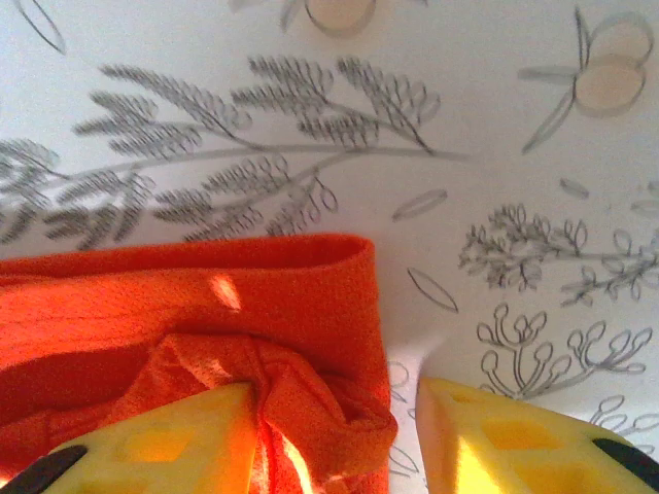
How far are the spot at (x=309, y=124) and the spot at pixel (x=259, y=321) from each other? (Unit: centimeters)
4.1 cm
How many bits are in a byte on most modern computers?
Eight
Find the distance between the spot at pixel (x=533, y=372) and the camera. (Unit: centimeters)
8.8 cm
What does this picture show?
A gripper with yellow fingers is at a bunched piece of orange-red fabric on a pale surface printed with plants.
Now determine: the spot at pixel (x=26, y=412) or the spot at (x=309, y=124), which is farther from the camera?
the spot at pixel (x=26, y=412)
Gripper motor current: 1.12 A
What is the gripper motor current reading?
1.12 A
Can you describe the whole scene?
A folded and crumpled orange-red cloth lies at the lower left on a whitish surface decorated with drawings of leafy sprigs and berries. Two yellow gripper fingers with dark parts reach in from the bottom edge, one of them over the cloth. Bright patches of light fall on the cloth and the fingers.
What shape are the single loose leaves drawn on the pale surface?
Narrow, pointed ovals
